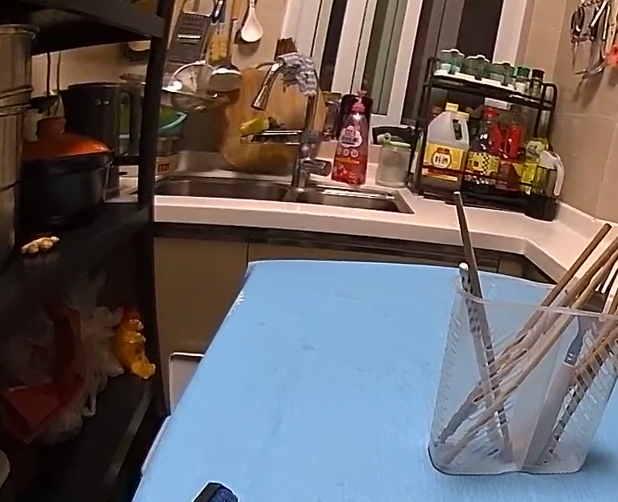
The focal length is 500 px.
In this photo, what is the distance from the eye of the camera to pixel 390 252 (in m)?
1.039

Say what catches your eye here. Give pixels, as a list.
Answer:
- clear plastic two-part utensil holder (532, 385)

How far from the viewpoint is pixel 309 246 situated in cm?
104.7

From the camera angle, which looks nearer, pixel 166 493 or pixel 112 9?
pixel 166 493

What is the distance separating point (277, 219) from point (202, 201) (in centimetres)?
18.7

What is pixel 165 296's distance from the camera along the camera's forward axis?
109.1 cm

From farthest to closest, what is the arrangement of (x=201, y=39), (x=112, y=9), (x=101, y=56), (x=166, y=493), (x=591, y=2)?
(x=201, y=39), (x=101, y=56), (x=591, y=2), (x=112, y=9), (x=166, y=493)

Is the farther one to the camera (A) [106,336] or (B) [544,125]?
(B) [544,125]

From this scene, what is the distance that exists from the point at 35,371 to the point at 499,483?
71.5cm

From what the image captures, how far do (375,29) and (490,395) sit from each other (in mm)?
1502

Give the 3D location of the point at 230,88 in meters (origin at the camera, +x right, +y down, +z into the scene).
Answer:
(-0.258, -0.495, 1.456)

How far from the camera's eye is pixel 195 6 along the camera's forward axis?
145.2 centimetres

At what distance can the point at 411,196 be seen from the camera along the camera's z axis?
139.1cm

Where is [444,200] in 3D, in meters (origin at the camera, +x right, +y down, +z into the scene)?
(0.379, -0.150, 1.384)

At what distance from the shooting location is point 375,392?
0.479 m

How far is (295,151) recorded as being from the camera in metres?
1.441

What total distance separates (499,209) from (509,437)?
3.736 feet

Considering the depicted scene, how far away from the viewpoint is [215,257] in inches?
41.85
